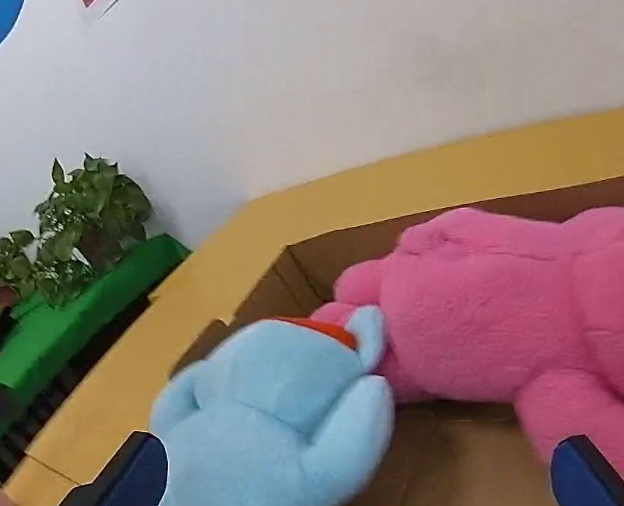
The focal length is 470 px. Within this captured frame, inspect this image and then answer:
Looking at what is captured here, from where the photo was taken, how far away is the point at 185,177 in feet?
4.036

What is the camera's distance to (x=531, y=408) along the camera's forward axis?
0.738 feet

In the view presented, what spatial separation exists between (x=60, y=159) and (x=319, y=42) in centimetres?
106.1

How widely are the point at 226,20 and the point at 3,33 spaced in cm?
99.2

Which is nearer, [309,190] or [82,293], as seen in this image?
[309,190]

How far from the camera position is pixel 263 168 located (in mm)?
1104

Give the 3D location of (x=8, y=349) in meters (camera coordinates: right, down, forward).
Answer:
(-0.978, 0.275, 1.236)

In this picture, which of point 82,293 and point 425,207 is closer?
point 425,207

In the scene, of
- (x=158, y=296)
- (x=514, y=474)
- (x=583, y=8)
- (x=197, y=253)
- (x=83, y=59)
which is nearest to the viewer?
(x=514, y=474)

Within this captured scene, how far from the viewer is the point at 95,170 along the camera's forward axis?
128.6 cm

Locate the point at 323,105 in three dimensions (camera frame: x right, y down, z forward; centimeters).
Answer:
(2.0, -31.0, 94.4)

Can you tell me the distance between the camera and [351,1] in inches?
31.12

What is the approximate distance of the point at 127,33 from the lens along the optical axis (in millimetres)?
1043

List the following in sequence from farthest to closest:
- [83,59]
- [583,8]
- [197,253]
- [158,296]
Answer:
[83,59], [197,253], [158,296], [583,8]

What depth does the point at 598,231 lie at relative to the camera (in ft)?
0.778

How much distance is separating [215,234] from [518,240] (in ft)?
2.788

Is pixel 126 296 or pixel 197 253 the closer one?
pixel 197 253

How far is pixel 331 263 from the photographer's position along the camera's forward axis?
0.475 m

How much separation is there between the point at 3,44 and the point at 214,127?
0.986 m

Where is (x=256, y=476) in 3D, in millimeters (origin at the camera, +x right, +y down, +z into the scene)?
(-32, 117, 225)

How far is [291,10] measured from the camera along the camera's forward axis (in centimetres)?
84.8

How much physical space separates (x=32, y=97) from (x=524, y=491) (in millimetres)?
1702

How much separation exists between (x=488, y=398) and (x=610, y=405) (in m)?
0.076
